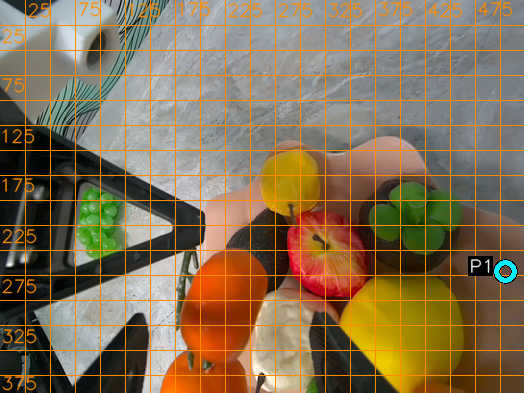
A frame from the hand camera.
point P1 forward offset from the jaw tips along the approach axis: 0.055m
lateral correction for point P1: Right 0.174m
